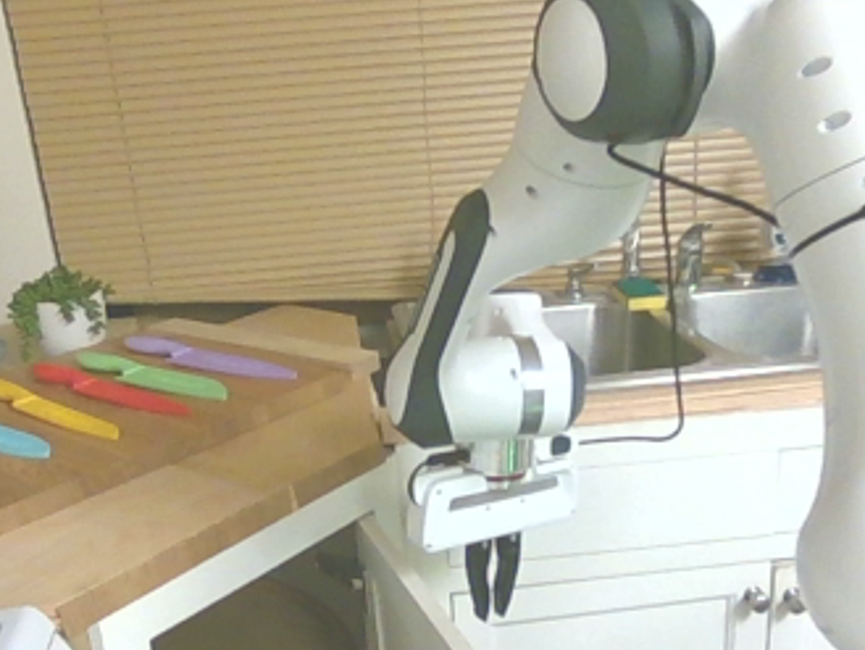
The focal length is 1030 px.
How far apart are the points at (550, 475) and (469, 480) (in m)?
0.11
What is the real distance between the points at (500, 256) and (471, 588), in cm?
43.3
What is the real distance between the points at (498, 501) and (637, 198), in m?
0.40
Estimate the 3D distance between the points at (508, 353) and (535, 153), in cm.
22.0
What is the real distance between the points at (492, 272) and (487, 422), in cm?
16.0
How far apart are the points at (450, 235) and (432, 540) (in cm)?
33.6
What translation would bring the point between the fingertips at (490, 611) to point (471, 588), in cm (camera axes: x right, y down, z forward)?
-2.1, -2.8, -1.6
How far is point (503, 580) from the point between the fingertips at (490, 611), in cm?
4.0
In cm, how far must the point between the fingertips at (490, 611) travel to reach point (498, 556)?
6.2
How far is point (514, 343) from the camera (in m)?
0.94
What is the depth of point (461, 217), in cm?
80.8
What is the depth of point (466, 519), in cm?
105.2
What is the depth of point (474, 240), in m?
0.79
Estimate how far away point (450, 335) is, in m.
0.85
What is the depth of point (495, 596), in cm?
113.0
